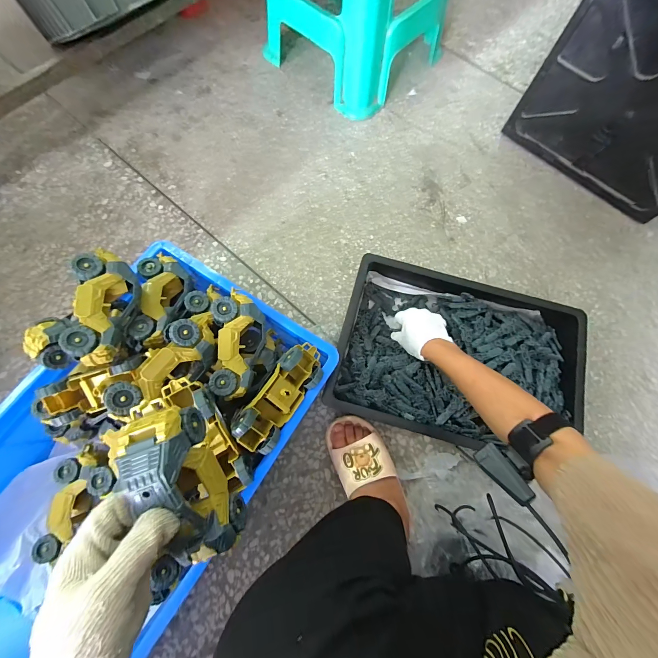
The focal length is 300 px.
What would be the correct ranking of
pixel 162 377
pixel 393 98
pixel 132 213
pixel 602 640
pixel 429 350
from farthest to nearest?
pixel 393 98, pixel 132 213, pixel 429 350, pixel 162 377, pixel 602 640

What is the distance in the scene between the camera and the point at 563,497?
0.273m

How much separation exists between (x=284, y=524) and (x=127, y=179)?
2.733 ft

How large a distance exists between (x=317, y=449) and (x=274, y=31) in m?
1.033

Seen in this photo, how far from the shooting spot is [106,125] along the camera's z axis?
0.772m

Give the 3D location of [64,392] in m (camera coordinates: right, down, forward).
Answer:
(-0.386, 0.093, 0.444)

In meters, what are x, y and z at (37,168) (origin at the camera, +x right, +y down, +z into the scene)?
(-0.702, -0.387, 0.731)

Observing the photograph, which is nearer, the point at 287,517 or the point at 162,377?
the point at 162,377

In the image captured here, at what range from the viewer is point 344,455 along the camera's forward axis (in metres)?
0.525

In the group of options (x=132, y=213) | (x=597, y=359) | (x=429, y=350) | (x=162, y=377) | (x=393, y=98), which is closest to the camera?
(x=162, y=377)

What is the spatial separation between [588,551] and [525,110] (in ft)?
2.874

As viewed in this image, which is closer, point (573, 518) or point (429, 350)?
point (573, 518)

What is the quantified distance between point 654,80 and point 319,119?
2.179ft

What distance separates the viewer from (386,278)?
0.633 meters

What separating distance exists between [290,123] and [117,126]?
437 millimetres

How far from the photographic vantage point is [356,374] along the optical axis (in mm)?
557

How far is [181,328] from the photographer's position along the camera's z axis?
0.423 m

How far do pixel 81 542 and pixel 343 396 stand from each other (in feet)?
1.270

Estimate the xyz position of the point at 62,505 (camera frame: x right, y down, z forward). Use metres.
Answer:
(-0.426, 0.283, 0.486)

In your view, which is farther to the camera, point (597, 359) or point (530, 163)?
point (530, 163)

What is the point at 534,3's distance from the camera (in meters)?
0.895

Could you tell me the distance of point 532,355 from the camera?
1.753 ft

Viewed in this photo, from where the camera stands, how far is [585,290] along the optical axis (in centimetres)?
66.4
